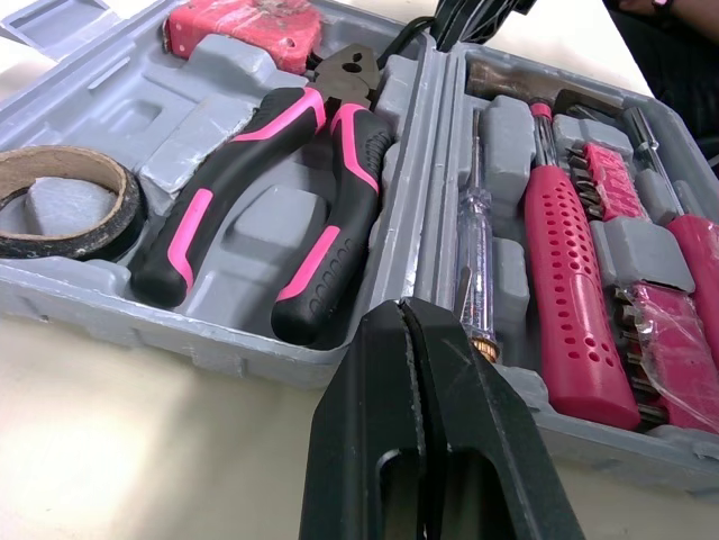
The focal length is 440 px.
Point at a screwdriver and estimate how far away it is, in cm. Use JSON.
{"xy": [473, 304], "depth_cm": 11.7}
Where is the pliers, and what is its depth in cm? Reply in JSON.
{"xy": [290, 115], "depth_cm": 14.5}
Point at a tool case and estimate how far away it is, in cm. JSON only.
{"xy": [126, 100], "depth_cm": 15.2}
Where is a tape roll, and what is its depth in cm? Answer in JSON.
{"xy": [116, 233], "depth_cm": 10.8}
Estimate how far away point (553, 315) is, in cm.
12.1
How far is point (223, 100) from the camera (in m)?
0.151
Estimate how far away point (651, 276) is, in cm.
13.3
